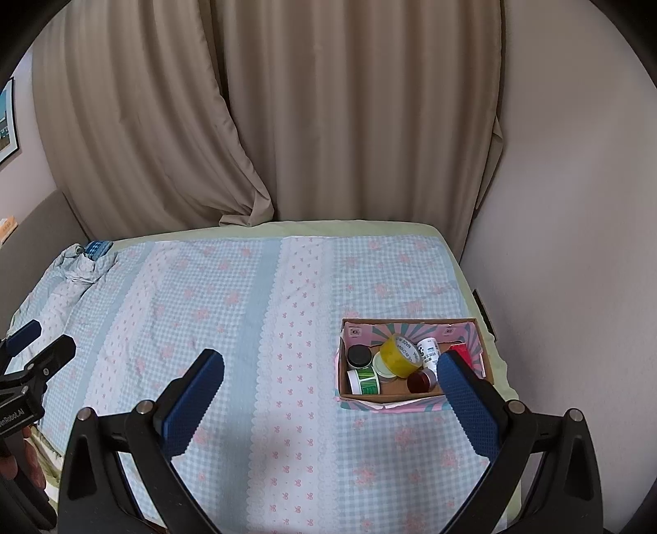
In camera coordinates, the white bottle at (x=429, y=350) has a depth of 50.8 cm.
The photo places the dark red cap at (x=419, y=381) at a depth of 46.2 cm.
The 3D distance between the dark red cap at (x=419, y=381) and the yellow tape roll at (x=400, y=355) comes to 7.2 cm.
